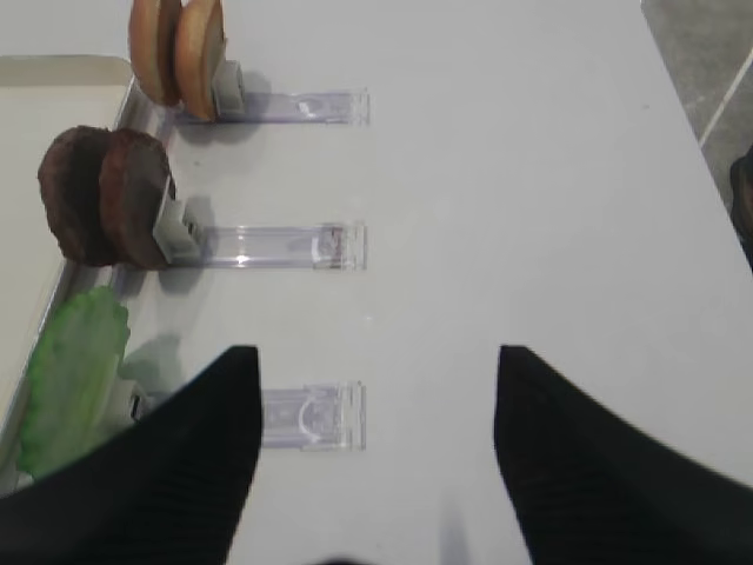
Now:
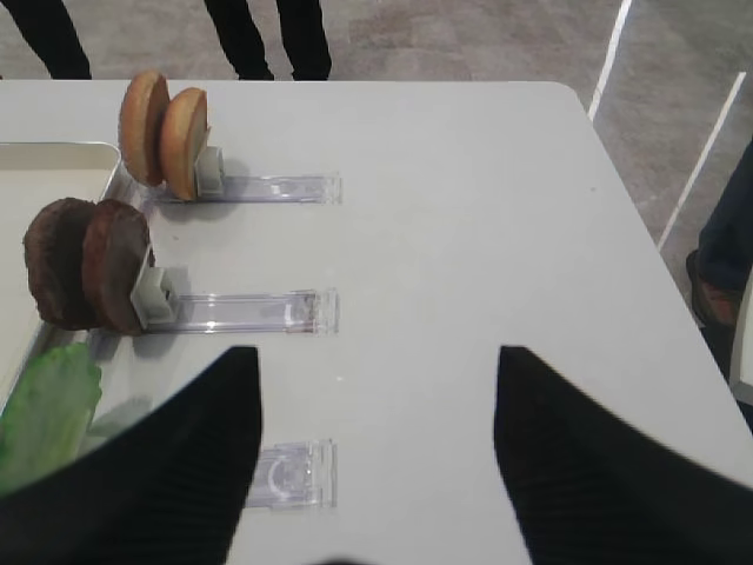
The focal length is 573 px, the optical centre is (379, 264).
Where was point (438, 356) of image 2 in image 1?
[470, 295]
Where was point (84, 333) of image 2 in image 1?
[108, 270]
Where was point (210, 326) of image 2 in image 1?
[236, 261]
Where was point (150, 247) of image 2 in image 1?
[169, 178]
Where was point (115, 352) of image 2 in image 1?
[142, 287]
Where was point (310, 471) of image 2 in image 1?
[339, 413]
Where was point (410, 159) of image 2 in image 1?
[444, 72]
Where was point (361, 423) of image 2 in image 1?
[391, 364]
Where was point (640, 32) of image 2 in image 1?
out of view
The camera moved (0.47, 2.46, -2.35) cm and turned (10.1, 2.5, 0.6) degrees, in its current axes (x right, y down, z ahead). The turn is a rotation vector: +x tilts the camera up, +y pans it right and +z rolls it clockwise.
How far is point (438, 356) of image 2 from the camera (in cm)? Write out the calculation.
Same point in image 1: (470, 295)
Lens distortion: small
Corrected for the turn = (470, 295) rotated by (-10.1, -2.5, -0.6) degrees = (447, 397)
Disparity in y = 397 - 356 = 41 px
Pixels from centre = 397 - 264 = 133 px
Depth = (focal length × move down - pixels from centre × move ahead) / disparity = (573 × 2.46 - 133 × (-2.35)) / 41 = (1409.58 - (-312.55)) / 41 = 1722.13 / 41 = 42.0 cm
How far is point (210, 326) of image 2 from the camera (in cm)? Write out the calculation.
Same point in image 1: (236, 261)
Lens distortion: small
Corrected for the turn = (236, 261) rotated by (-10.1, -2.5, -0.6) degrees = (207, 365)
Disparity in y = 365 - 326 = 39 px
Pixels from centre = 365 - 264 = 101 px
Depth = (focal length × move down - pixels from centre × move ahead) / disparity = (573 × 2.46 - 101 × (-2.35)) / 39 = (1409.58 - (-237.35)) / 39 = 1646.93 / 39 = 42.2 cm
